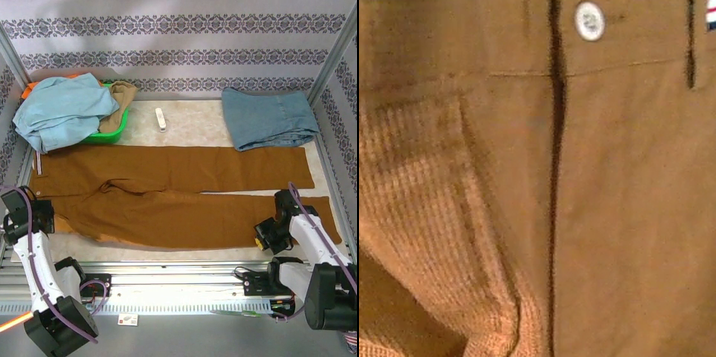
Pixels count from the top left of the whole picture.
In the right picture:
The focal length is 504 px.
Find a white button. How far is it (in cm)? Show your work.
Position in the image: (590, 19)
Opposite edges: (589, 3), (589, 41)
Size in the image = 41 - 3 = 38 px
Actual size ≈ 1.5 cm
Depth = focal length × actual size / size in the image = 504 × 1.5 / 38 = 19.9 cm
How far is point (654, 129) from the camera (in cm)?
24.1
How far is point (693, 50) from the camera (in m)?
0.240
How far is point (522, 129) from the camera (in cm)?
20.3
